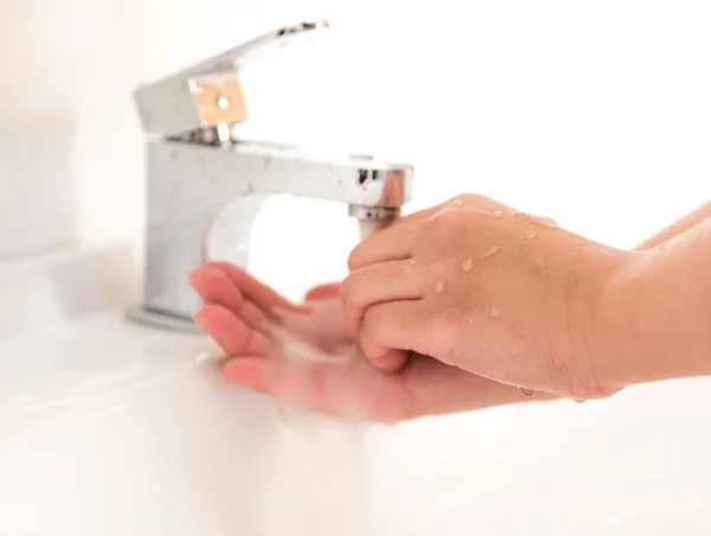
Q: How much jaw opening does the faucet lever at (212,87) require?
A. 5 cm B. 2 cm C. 9 cm D. 3 cm
A: D
Q: In the real world, how long is the faucet lever at (212,87)?
A. 2 cm B. 10 cm C. 5 cm
A: B
Q: Work out how far the faucet base at (161,320) is from the camera's viewpoint.
A. 142 cm B. 67 cm C. 32 cm D. 301 cm
A: B
Q: Give the depth of the faucet lever at (212,87) relative to the camera.
A. 111 cm B. 192 cm C. 64 cm D. 37 cm
A: C
